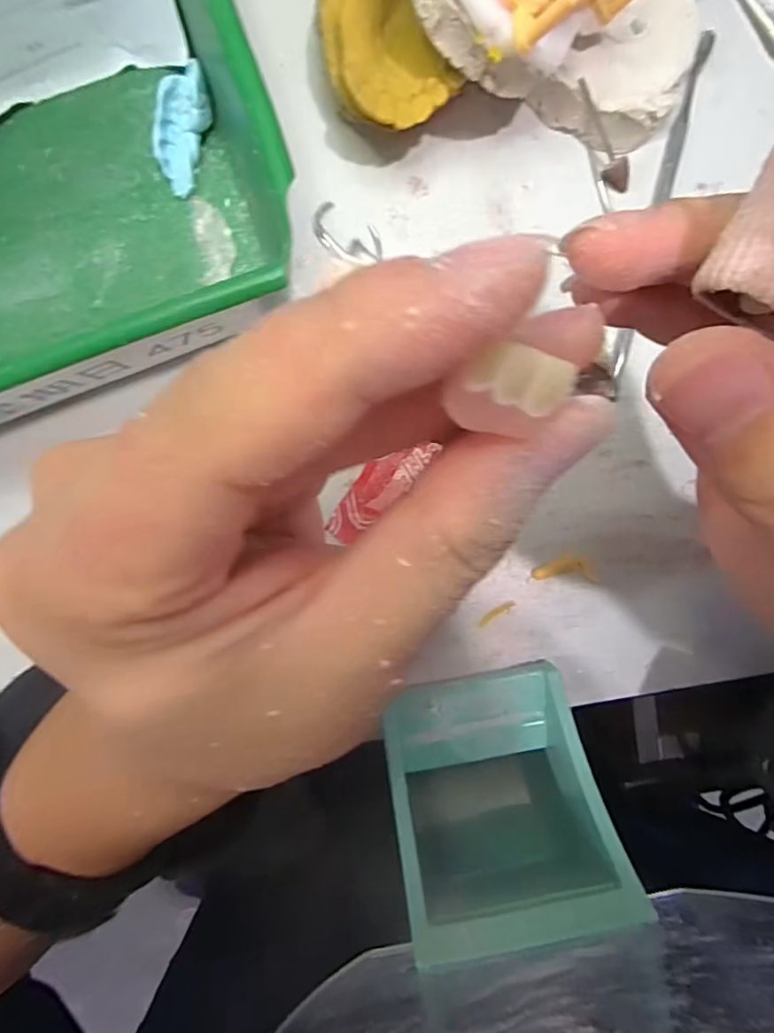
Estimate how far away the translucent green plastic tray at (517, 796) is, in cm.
24.0
